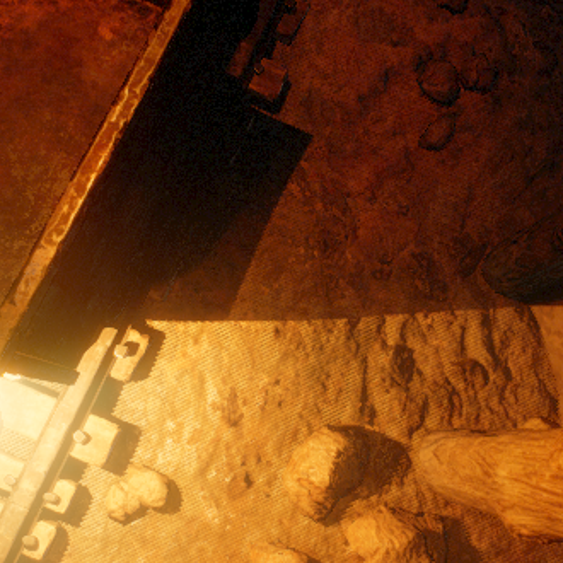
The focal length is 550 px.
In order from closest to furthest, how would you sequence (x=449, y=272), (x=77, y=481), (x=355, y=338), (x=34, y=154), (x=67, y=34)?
1. (x=34, y=154)
2. (x=67, y=34)
3. (x=77, y=481)
4. (x=355, y=338)
5. (x=449, y=272)

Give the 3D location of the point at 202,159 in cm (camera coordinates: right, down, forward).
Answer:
(-39, -59, 271)

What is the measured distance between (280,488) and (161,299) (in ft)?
3.55

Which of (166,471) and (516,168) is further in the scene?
(516,168)

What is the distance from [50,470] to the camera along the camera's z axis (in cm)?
234

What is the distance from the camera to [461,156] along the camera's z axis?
3.17 meters

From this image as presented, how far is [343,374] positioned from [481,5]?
2.32 m

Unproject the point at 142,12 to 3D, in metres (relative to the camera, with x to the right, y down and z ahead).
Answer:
(-0.53, -1.02, 2.14)

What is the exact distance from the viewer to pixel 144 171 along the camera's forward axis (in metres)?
1.55

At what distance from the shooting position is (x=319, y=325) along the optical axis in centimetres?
279

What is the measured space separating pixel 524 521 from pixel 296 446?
109 centimetres

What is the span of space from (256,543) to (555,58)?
319 centimetres

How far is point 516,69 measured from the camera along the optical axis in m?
3.29

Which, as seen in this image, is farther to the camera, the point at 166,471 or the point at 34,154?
the point at 166,471

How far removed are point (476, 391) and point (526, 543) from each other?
0.74 metres

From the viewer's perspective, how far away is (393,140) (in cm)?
314

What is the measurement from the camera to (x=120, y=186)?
4.59ft

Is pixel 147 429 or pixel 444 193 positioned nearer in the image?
pixel 147 429

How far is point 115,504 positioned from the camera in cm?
243

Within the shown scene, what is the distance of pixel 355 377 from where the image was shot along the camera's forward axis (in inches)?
110

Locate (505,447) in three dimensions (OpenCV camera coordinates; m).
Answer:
(0.80, 0.60, 1.94)

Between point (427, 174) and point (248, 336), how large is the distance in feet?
4.54

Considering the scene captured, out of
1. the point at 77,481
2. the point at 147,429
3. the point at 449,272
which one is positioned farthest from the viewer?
the point at 449,272
